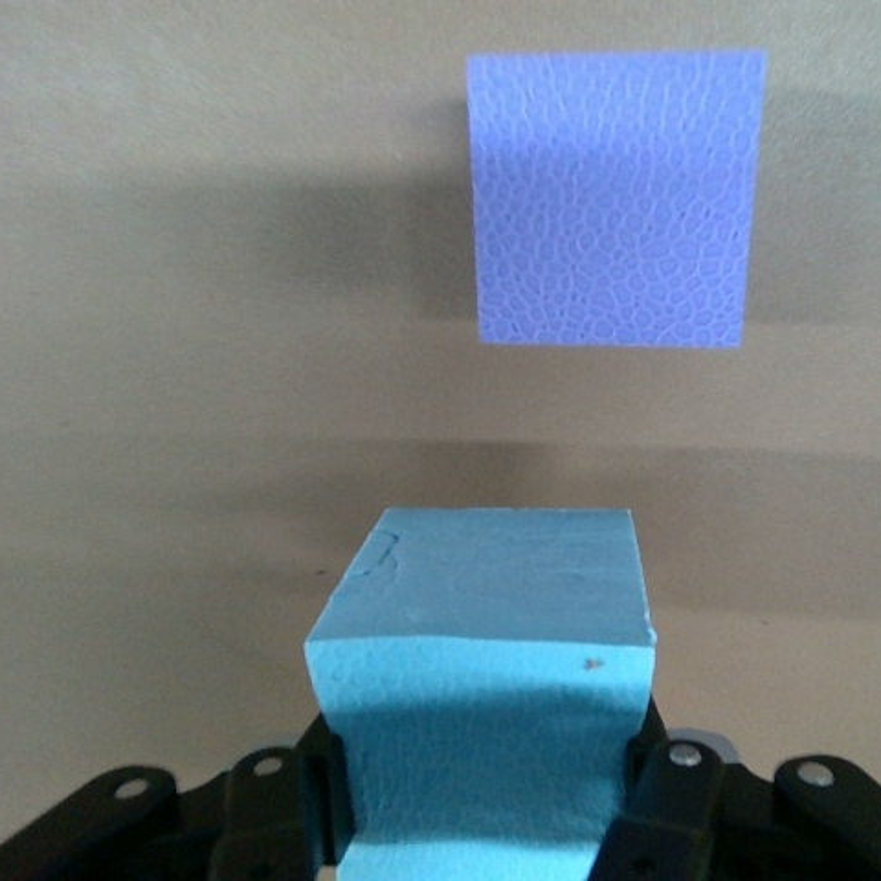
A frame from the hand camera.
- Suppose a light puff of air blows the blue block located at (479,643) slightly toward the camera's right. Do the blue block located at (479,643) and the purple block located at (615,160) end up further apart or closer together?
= closer together
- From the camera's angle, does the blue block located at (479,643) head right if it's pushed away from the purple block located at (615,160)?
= no
